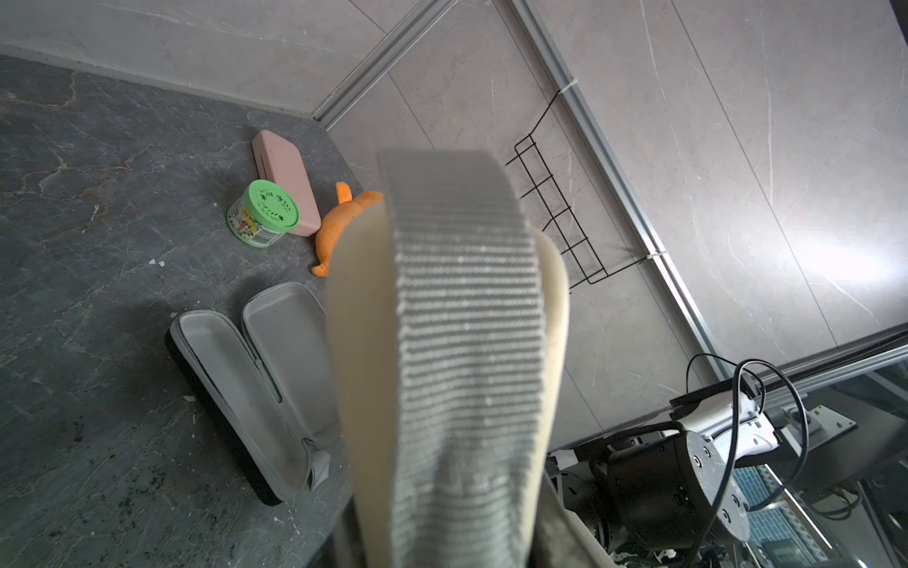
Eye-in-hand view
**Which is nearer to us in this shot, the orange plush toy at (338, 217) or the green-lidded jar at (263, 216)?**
It looks like the green-lidded jar is nearer.

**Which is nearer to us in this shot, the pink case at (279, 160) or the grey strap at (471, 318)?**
It looks like the grey strap is nearer.

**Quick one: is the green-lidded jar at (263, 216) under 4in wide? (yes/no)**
Yes.

